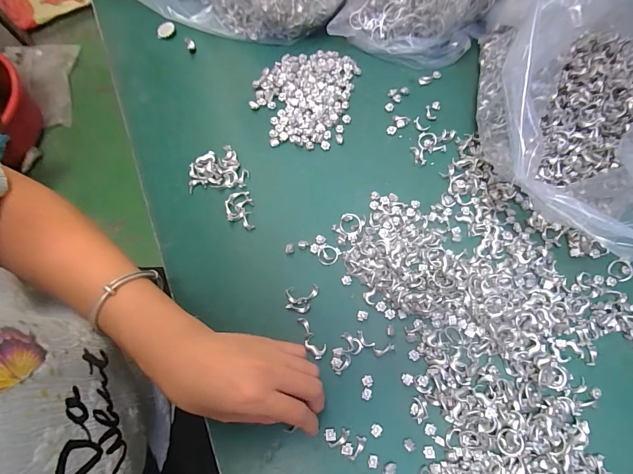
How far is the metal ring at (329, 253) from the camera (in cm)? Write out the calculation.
Edge pixels: (318, 255), (341, 255)
Actual span ≈ 2.2 cm
Apparent span = 341 - 318 = 23 px
Focal length ≈ 350 px
Depth = focal length × actual span / apparent span = 350 × 2.2 / 23 = 33.5 cm
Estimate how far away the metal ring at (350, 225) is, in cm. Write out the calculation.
Edge pixels: (350, 213), (350, 241)
Actual span ≈ 2.8 cm
Apparent span = 241 - 213 = 28 px
Depth = focal length × actual span / apparent span = 350 × 2.8 / 28 = 35.0 cm
